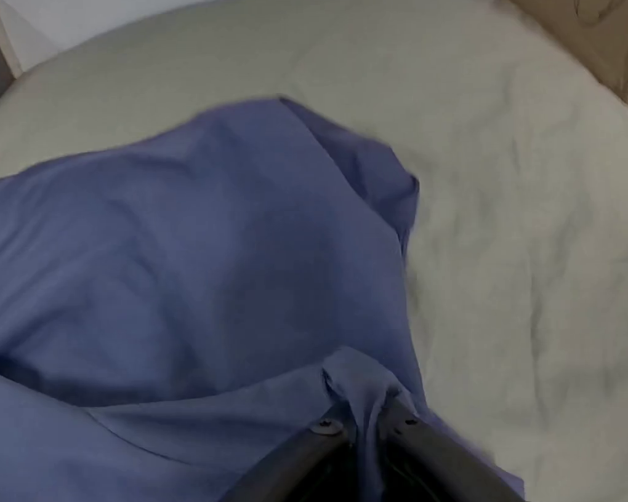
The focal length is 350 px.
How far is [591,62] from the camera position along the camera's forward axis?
1.047 feet

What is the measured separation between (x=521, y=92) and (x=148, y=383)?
1.233 feet

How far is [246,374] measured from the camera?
15.0cm

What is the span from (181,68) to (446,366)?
45.0 centimetres

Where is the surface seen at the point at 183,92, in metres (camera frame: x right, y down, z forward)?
(-0.149, -0.172, 0.349)

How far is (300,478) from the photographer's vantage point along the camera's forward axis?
6.7cm

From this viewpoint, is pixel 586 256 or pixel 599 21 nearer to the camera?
pixel 586 256

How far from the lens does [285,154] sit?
0.188 metres

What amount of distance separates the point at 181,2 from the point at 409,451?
1.048m

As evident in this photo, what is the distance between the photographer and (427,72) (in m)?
0.309

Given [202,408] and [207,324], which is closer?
[202,408]

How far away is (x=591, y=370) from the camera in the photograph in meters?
0.126

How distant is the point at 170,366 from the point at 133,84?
1.326ft

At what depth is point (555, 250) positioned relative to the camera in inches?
6.67

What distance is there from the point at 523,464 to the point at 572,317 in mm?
81

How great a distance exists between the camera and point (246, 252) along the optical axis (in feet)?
0.588

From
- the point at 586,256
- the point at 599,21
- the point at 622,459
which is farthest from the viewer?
the point at 599,21

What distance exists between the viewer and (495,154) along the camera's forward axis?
223 millimetres

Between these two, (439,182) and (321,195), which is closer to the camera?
(321,195)

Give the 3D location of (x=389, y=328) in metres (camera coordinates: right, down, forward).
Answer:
(0.031, 0.033, 0.142)

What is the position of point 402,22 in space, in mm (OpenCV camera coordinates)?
(113, -324, 415)

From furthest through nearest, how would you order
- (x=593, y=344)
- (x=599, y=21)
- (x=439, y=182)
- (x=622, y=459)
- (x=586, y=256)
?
(x=599, y=21)
(x=439, y=182)
(x=586, y=256)
(x=593, y=344)
(x=622, y=459)
